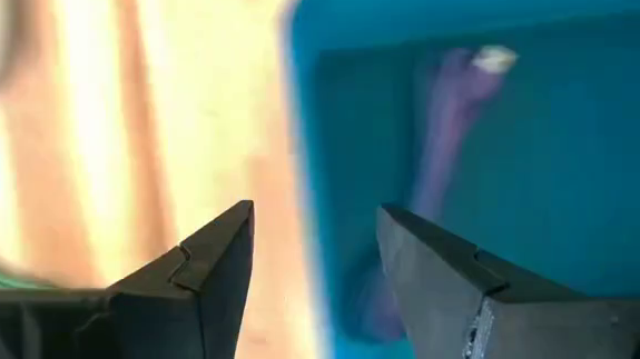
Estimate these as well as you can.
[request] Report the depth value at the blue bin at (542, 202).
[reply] About 19.9 centimetres from the camera.
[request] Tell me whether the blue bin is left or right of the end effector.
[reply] I'd say right.
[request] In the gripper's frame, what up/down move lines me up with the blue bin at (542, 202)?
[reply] Move 3.4 centimetres down.
